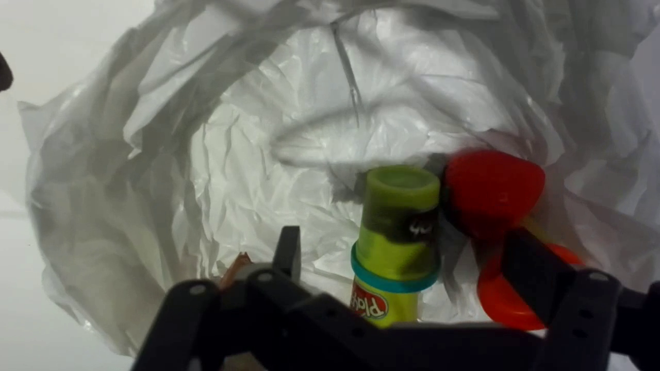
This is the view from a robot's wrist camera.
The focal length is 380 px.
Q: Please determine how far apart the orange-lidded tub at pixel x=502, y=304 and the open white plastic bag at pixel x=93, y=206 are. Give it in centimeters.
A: 21 cm
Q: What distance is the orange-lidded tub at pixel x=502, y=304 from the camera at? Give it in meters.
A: 0.19 m
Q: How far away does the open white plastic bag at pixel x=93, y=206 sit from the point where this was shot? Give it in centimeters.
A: 19 cm
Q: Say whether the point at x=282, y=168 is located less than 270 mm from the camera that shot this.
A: yes
